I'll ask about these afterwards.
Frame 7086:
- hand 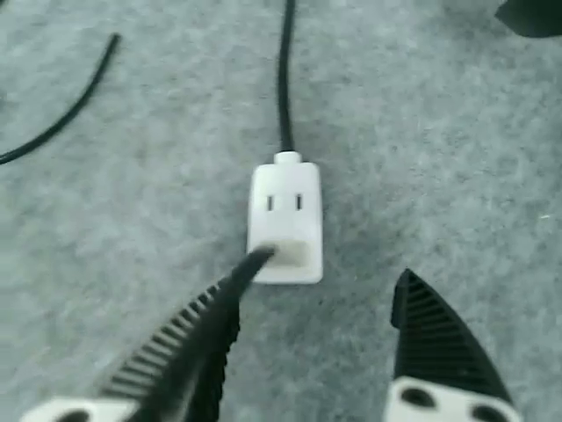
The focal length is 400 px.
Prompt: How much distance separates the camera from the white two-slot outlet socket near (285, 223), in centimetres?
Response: approx. 16.2 cm

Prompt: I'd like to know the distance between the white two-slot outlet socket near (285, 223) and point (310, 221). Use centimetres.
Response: approx. 1.0 cm

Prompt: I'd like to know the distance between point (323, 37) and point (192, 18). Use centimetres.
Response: approx. 7.4 cm

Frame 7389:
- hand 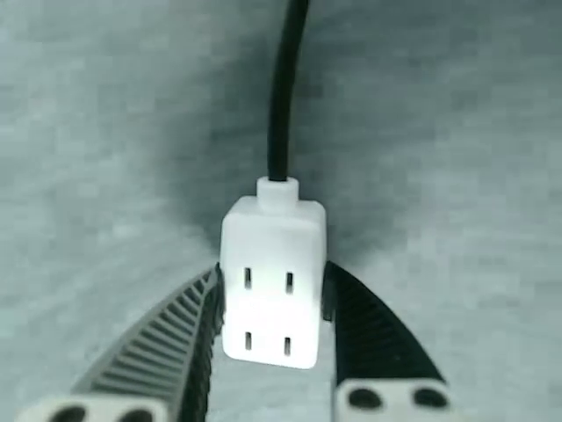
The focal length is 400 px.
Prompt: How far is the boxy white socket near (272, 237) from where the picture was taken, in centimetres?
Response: approx. 11.3 cm

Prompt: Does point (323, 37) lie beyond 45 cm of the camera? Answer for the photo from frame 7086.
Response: nope

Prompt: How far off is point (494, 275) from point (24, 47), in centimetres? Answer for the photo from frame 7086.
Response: approx. 27.3 cm

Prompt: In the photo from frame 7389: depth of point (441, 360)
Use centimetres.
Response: approx. 15.5 cm

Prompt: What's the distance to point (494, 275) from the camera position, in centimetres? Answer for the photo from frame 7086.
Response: approx. 16.4 cm

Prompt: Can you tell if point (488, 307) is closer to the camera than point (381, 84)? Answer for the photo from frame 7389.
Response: nope

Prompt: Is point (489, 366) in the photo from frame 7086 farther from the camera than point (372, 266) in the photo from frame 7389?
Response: nope

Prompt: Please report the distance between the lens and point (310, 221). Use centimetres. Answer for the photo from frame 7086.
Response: approx. 16.1 cm

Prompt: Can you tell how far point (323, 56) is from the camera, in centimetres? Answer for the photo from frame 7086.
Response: approx. 20.3 cm

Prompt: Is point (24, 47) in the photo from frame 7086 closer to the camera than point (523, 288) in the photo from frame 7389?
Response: nope

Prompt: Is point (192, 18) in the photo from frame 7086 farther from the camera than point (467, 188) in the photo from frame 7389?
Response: yep

